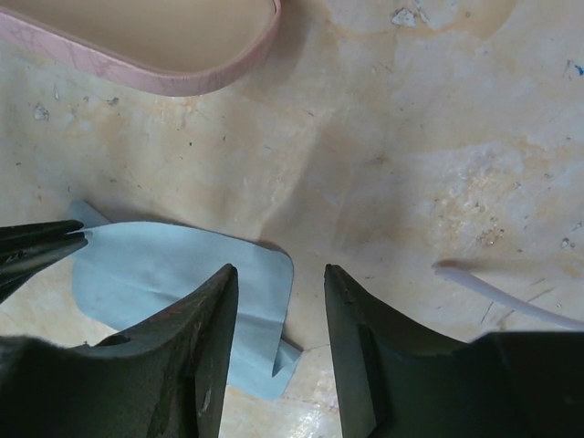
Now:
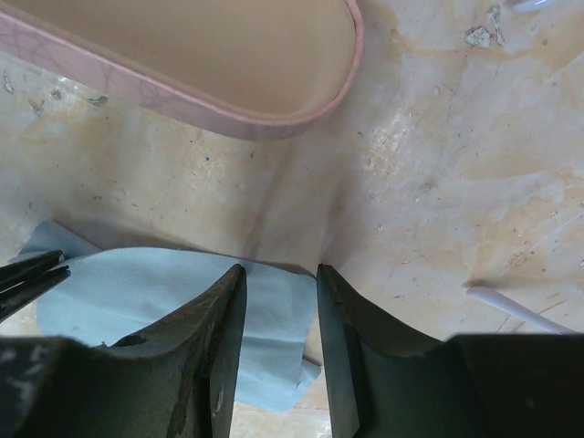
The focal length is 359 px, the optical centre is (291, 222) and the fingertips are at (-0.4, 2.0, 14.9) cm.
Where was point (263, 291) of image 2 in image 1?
[242, 266]
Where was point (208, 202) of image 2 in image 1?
[193, 181]
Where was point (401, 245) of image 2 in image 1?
[362, 222]
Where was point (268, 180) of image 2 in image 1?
[239, 160]
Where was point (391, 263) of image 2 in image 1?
[355, 241]
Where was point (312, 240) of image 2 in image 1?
[280, 216]
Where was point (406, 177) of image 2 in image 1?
[358, 152]
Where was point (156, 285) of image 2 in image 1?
[154, 256]
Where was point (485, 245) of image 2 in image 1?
[449, 222]
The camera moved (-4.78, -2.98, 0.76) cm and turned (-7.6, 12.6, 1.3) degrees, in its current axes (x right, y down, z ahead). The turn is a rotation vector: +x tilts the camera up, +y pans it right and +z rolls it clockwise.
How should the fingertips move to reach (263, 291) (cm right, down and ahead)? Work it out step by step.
Same point in image 1: (242, 266)
Lens distortion: small
Without the rotation = (242, 266) rotated by (7.6, -12.6, -1.3) degrees = (159, 221)
Parallax in x = 159 - 263 = -104 px
Pixels from centre = 159 - 291 = -132 px
Depth = (focal length · move right - pixels from centre · move ahead) / parallax = (359 · (-4.78) - (-132) · 0.76) / (-104) = (-1716.02 - (-100.32)) / (-104) = -1615.7 / (-104) = 15.5 cm
Right of the camera = (x - centre x) · depth / focal length = (263 - 291) · 15.5 / 359 = -1.2 cm
Down from the camera = (y - centre y) · depth / focal length = (291 - 222) · 15.5 / 359 = 3.0 cm
Offset = (right, down, depth) - fingertips = (-1.2, 3.0, 15.5) - (-0.4, 2.0, 14.9) = (-0.8, 1.0, 0.6) cm
Would closing now pinch that exact spot? maybe
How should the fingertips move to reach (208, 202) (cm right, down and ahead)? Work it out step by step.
Same point in image 1: (193, 181)
Lens distortion: small
Without the rotation = (193, 181) rotated by (7.6, -12.6, -1.3) degrees = (96, 129)
Parallax in x = 96 - 208 = -112 px
Pixels from centre = 96 - 291 = -195 px
Depth = (focal length · move right - pixels from centre · move ahead) / parallax = (359 · (-4.78) - (-195) · 0.76) / (-112) = (-1716.02 - (-148.2)) / (-112) = -1567.82 / (-112) = 14.0 cm
Right of the camera = (x - centre x) · depth / focal length = (208 - 291) · 14.0 / 359 = -3.2 cm
Down from the camera = (y - centre y) · depth / focal length = (202 - 222) · 14.0 / 359 = -0.8 cm
Offset = (right, down, depth) - fingertips = (-3.2, -0.8, 14.0) - (-0.4, 2.0, 14.9) = (-2.8, -2.8, -0.9) cm
Would closing now pinch that exact spot? no
